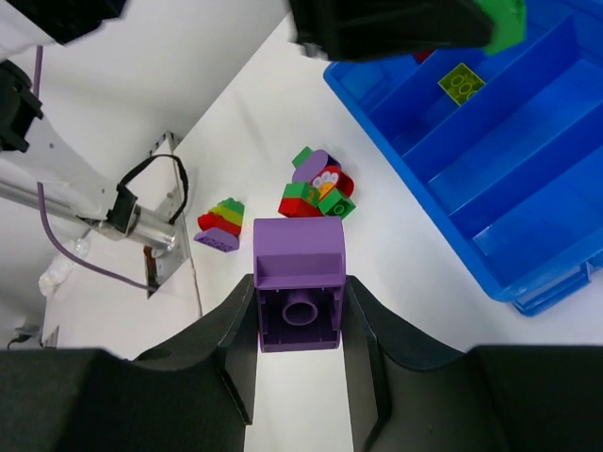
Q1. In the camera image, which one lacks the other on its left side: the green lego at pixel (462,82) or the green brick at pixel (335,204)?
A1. The green brick.

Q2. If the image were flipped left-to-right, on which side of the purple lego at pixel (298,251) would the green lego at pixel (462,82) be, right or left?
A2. Left.

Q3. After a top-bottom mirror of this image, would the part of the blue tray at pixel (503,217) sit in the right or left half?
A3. Right.

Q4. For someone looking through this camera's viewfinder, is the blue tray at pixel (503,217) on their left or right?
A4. Right.

